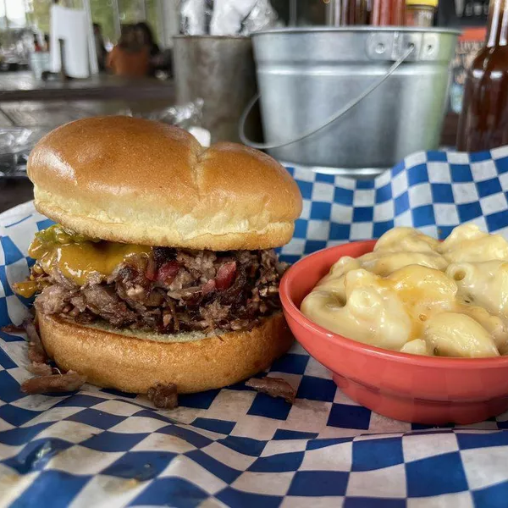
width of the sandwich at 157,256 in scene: 0.121 m.
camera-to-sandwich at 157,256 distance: 0.305 m.
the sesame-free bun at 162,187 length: 0.109 m.
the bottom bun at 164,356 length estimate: 0.096 m.
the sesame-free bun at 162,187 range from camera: 0.290 m.
